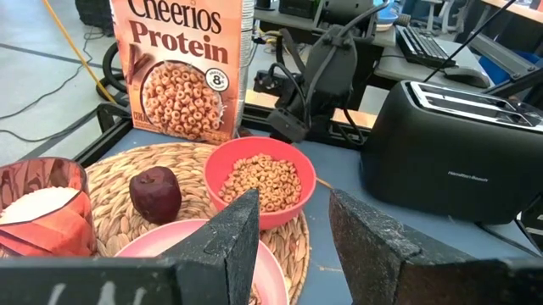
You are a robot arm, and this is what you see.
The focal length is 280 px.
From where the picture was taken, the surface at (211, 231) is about 69 mm away.
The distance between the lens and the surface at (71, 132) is 1796 mm.
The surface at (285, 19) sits 810 mm from the camera.
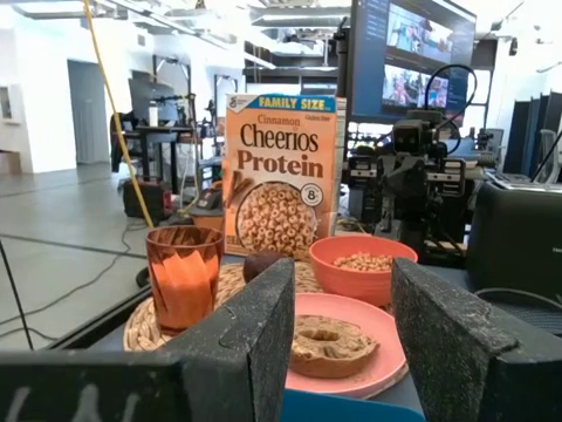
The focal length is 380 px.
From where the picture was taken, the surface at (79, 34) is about 5963 mm away.
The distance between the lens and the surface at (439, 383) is 73 mm.
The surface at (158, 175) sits 4427 mm from the camera.
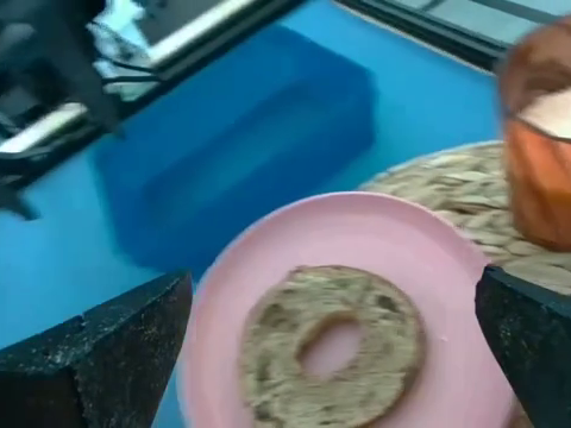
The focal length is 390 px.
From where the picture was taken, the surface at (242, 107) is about 456 mm away.
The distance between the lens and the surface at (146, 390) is 82 mm.
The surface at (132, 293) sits 86 mm from the camera.
